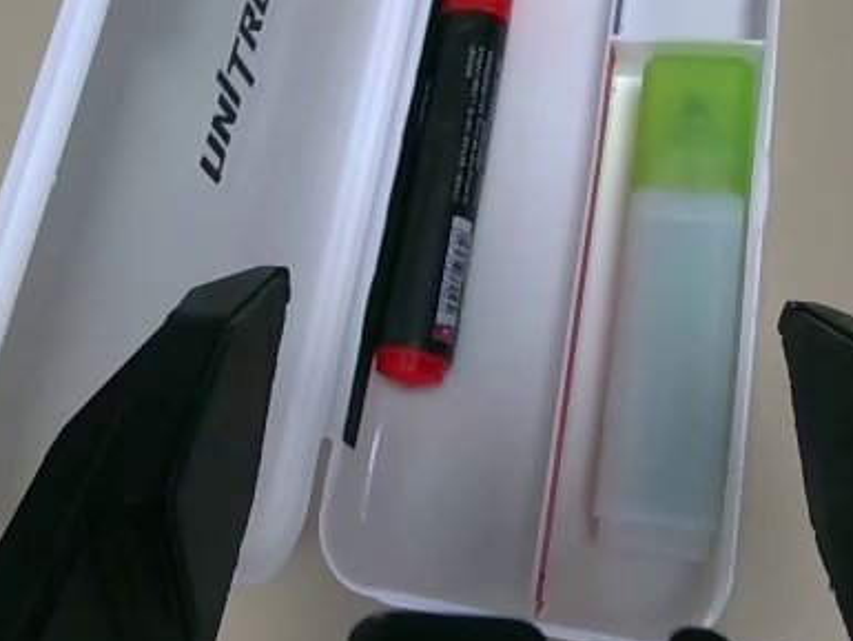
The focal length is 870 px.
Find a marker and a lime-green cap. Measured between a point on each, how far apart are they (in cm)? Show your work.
Marker: pixel (442, 214), depth: about 20.4 cm
Lime-green cap: pixel (696, 98), depth: about 20.2 cm
Offset across the image: about 6.5 cm
Depth offset = 20.4 - 20.2 = 0.2 cm
Distance = sqrt(offset across the image^2 + depth offset^2) = sqrt(6.5^2 + 0.2^2) = 6.5 cm
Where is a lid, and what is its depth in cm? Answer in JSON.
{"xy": [229, 120], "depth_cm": 17.2}
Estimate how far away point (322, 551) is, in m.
0.197
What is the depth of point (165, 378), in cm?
9.2
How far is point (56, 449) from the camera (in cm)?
8.3
